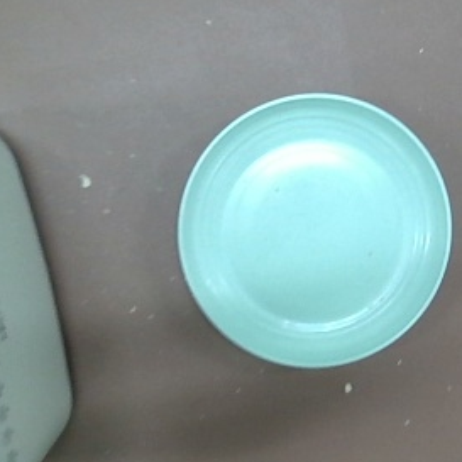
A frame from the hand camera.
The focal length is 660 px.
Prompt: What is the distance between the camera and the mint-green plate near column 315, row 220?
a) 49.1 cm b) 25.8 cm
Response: a) 49.1 cm

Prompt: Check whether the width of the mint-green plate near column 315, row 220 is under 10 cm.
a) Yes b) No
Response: b) No

